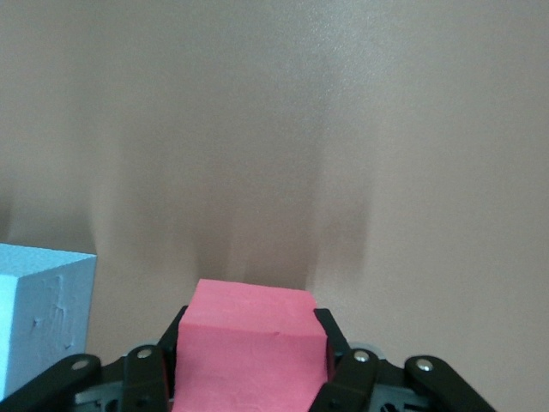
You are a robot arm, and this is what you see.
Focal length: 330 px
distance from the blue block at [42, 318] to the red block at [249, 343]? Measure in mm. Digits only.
106
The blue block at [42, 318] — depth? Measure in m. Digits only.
0.154
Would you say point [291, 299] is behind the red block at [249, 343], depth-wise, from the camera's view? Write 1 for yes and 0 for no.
1
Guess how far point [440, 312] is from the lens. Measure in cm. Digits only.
19.2
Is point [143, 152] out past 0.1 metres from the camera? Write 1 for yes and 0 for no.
1
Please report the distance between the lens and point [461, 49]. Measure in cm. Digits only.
19.3
